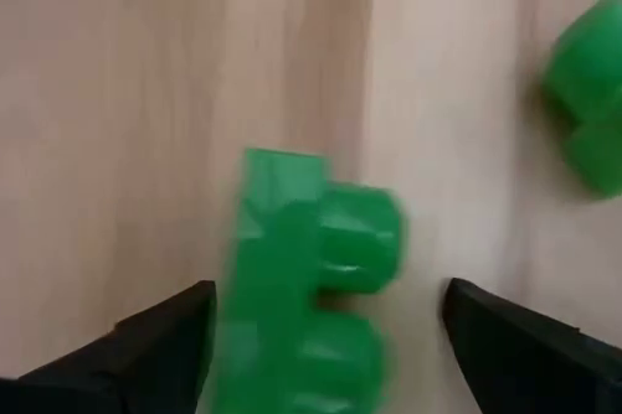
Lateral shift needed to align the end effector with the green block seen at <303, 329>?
Left 0.9 cm.
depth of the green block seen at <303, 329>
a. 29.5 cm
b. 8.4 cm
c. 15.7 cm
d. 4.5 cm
b
